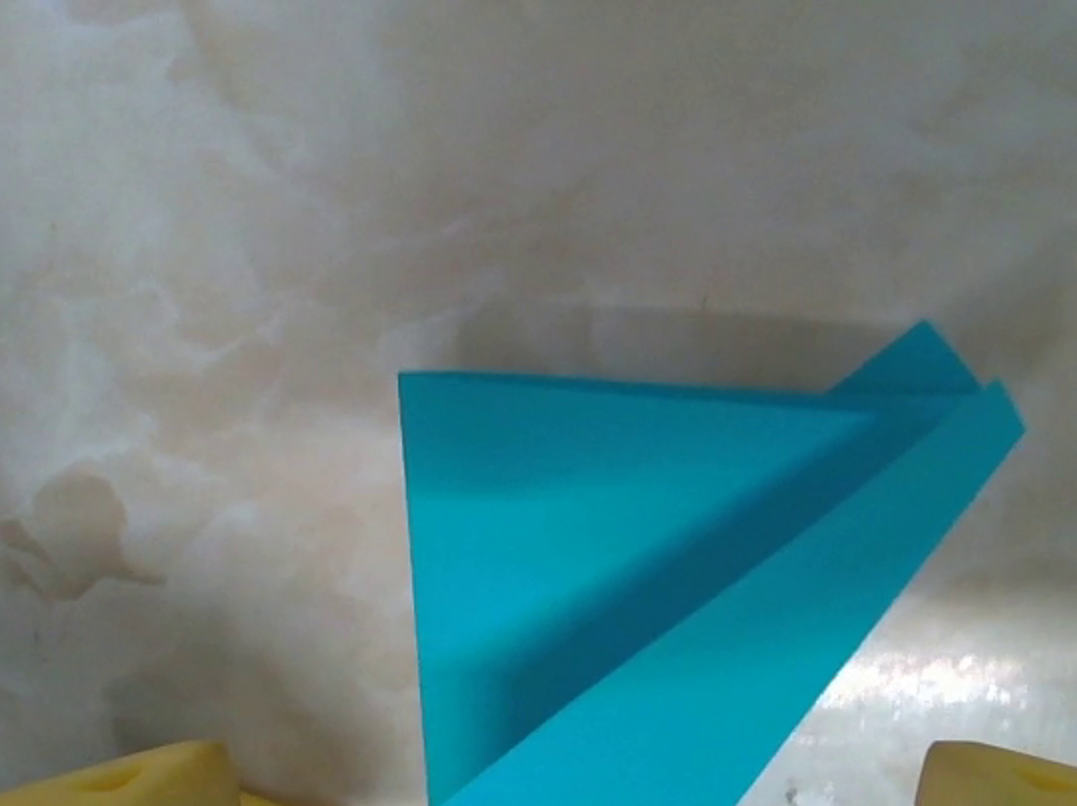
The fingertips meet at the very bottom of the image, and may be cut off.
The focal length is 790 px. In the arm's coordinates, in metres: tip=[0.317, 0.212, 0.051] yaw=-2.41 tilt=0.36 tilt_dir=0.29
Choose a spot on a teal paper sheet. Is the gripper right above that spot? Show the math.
Teal paper sheet: pixel (655, 566)
Spot straight below the gripper: (622, 695)
Gap right in the image ≈ 0.003 m
Gap up in the image ≈ 0.016 m
Image right, in the arm's axes = (cos(yaw), sin(yaw)) = (cos(-2.41), sin(-2.41)) = (-0.744, -0.668)
Image up, in the arm's axes = (-sin(yaw), cos(yaw)) = (0.668, -0.744)
Move = gap right × image right + gap up × image up = 0.003 × (-0.744, -0.668) + 0.016 × (0.668, -0.744) = (0.008, -0.014) m
Target = tip + move = (0.317, 0.212) + (0.008, -0.014) = (0.325, 0.198) m
Distance to move = √(0.008² + (-0.014)²) = 0.016 m
Lined up (within 0.02 m)? 0.016 < 0.02, so yes
